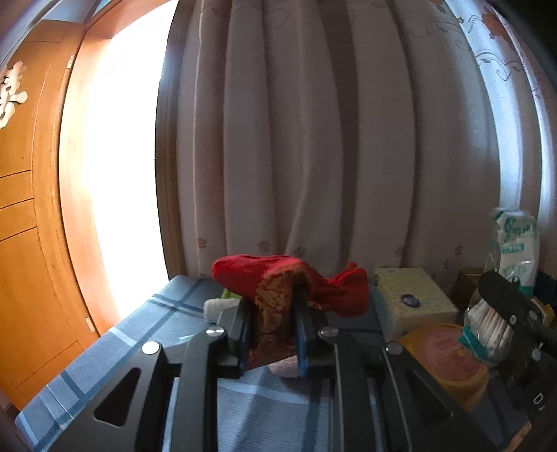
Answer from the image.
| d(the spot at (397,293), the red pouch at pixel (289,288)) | 197mm |
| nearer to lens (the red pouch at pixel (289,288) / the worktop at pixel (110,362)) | The red pouch |
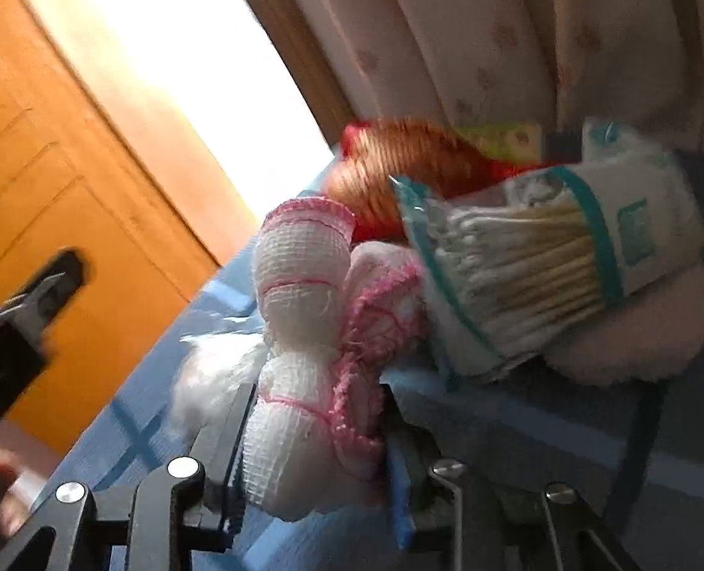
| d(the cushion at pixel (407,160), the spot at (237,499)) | 131mm |
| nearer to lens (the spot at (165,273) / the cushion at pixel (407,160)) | The cushion at pixel (407,160) |
